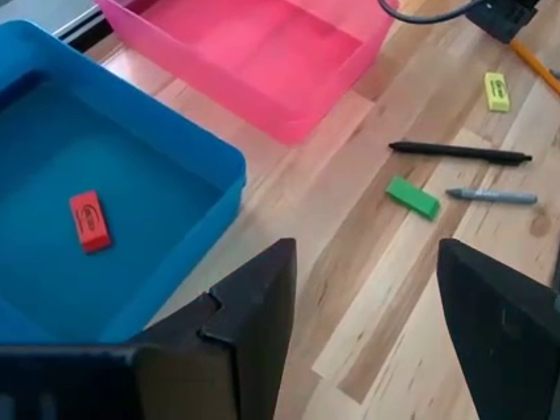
How far does the hand need to go straight ahead to be even with the blue bin @ [37, 131], in inches?

11in

From the wrist camera view, how far is the red eraser @ [93, 234] from the fingertips, in inches?

12in

On which side, left or right, of the fingers is the blue bin @ [37, 131]?

Left

